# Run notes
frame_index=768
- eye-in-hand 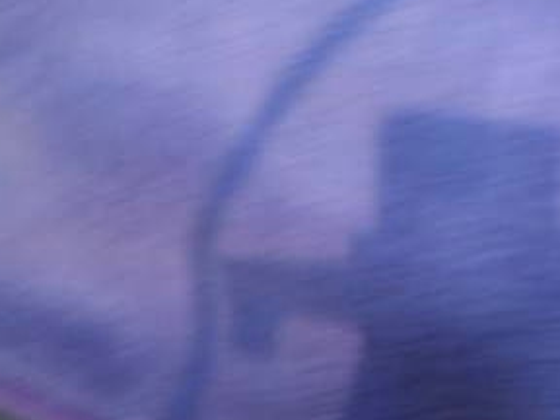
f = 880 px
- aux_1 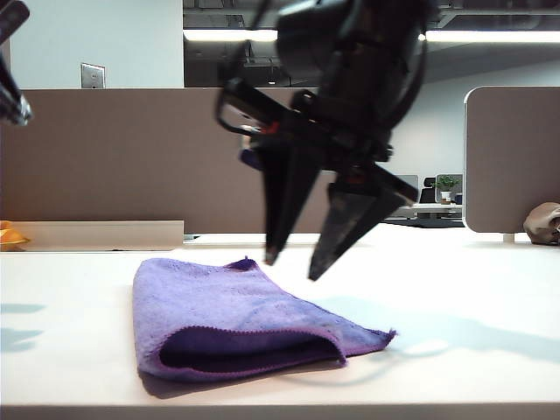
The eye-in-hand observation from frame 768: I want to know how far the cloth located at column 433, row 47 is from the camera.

About 12.9 cm from the camera.

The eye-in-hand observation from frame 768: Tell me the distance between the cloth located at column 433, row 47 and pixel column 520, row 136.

Somewhere around 1.9 cm.

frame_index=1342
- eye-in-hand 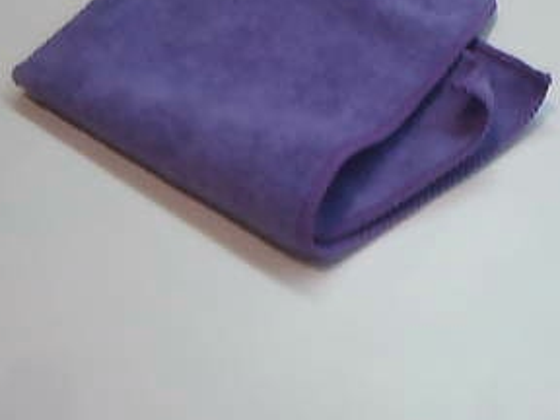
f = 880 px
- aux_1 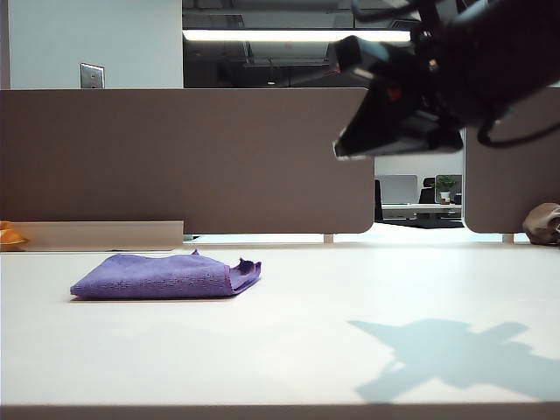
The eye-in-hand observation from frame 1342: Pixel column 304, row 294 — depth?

Looks like 29.1 cm.

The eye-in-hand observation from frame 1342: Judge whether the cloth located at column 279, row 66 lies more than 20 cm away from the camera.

Yes.

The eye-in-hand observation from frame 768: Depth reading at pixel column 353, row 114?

About 13.9 cm.

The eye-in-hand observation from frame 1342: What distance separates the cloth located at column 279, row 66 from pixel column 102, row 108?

About 6.9 cm, straight-line.

